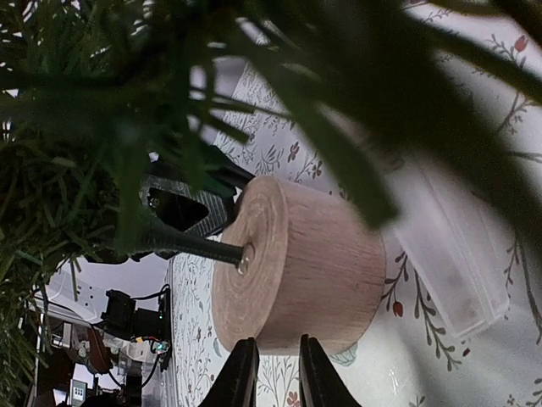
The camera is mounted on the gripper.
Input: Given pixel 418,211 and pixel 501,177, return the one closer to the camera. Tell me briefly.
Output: The closer one is pixel 501,177.
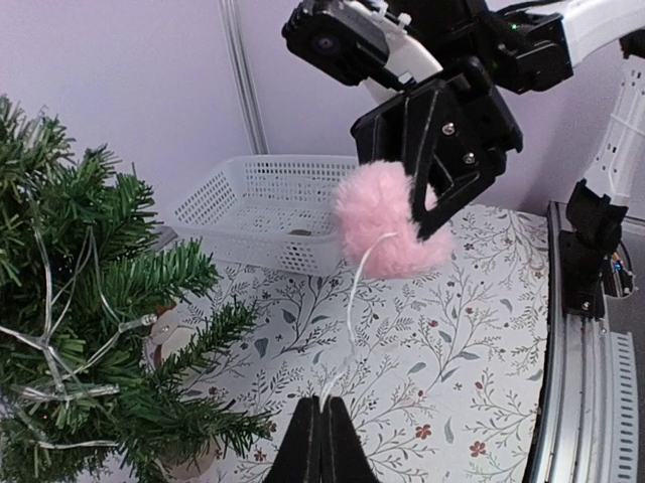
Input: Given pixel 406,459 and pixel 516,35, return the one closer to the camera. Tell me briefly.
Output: The closer one is pixel 516,35.
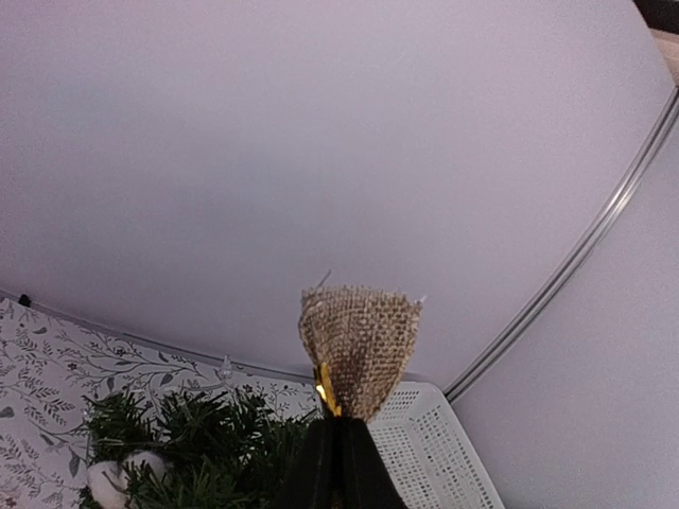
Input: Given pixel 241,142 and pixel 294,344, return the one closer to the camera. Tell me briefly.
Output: The closer one is pixel 241,142.
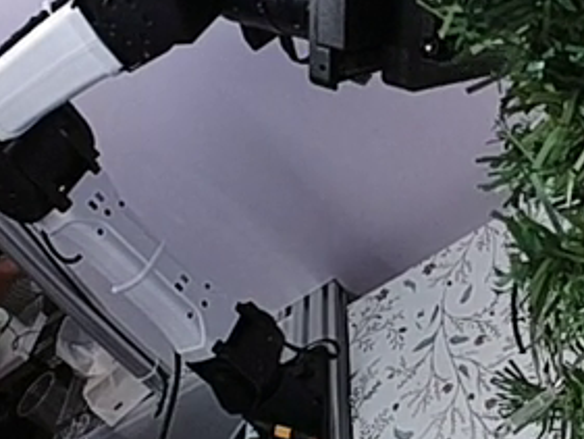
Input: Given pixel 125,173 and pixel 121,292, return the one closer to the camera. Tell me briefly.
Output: The closer one is pixel 121,292.
